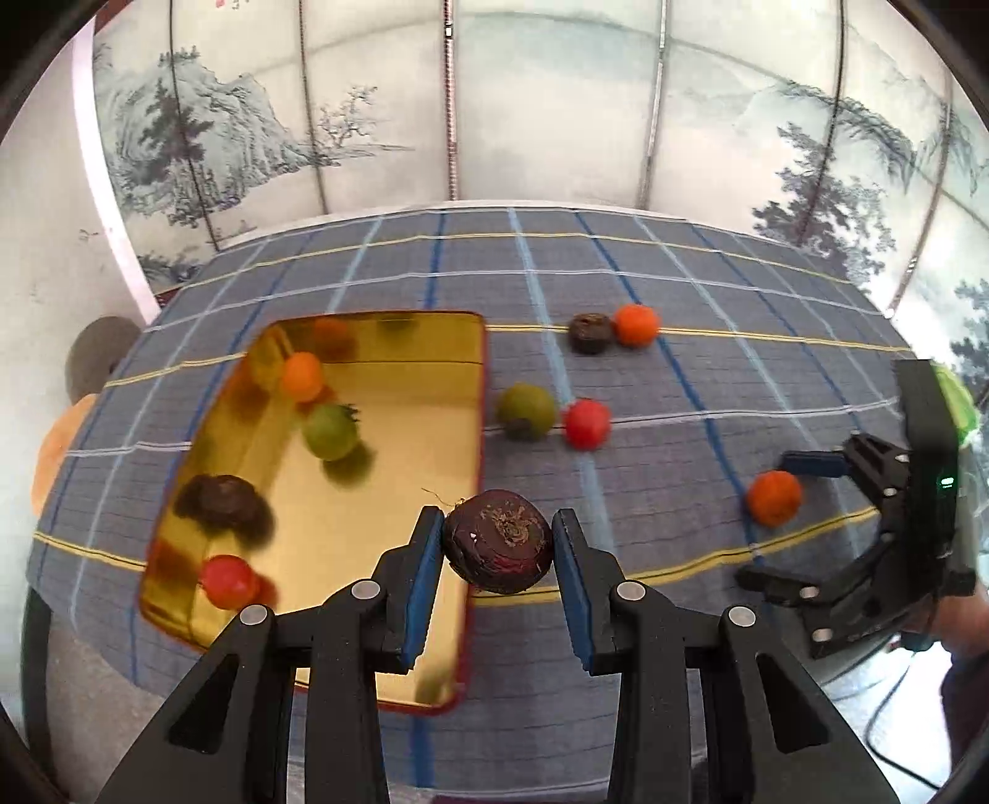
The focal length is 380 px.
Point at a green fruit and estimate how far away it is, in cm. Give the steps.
Pixel: (526, 409)
Opposite edges: (496, 411), (556, 411)
Span in the image = 556 - 496 = 60 px
Real span: about 3.7 cm
Depth = focal length * real span / span in the image = 380 * 3.7 / 60 = 23.4 cm
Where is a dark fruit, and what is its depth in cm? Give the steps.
Pixel: (496, 537)
Opposite edges: (453, 569), (542, 517)
Span in the image = sqrt((542 - 453)^2 + (569 - 517)^2) = 103 px
Real span: about 3.3 cm
Depth = focal length * real span / span in the image = 380 * 3.3 / 103 = 12.2 cm
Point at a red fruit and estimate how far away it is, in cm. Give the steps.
Pixel: (588, 417)
Opposite edges: (587, 399), (587, 449)
Span in the image = 449 - 399 = 50 px
Real span: about 3.1 cm
Depth = focal length * real span / span in the image = 380 * 3.1 / 50 = 23.6 cm
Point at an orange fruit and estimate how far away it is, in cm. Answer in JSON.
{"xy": [774, 498], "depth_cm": 17.9}
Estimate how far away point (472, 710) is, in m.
0.141
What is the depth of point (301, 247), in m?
0.473
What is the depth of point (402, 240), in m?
0.456
